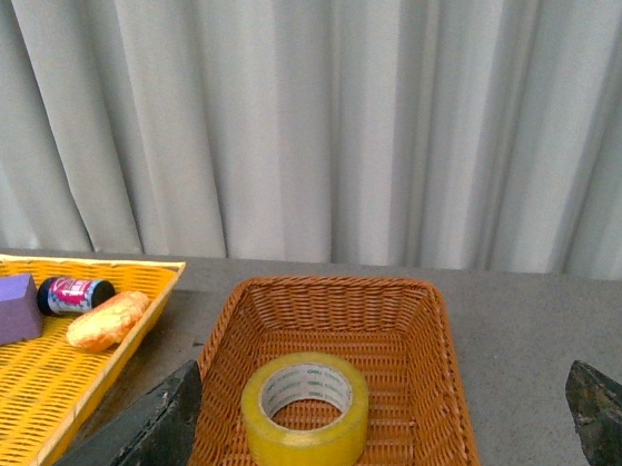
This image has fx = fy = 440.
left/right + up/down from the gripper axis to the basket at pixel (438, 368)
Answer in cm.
right: 8.5 cm; down: 21.9 cm
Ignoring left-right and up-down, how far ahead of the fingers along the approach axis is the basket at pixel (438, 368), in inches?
about 9.5 in
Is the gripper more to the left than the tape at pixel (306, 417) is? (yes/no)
no
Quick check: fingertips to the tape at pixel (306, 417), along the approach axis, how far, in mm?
about 223 mm
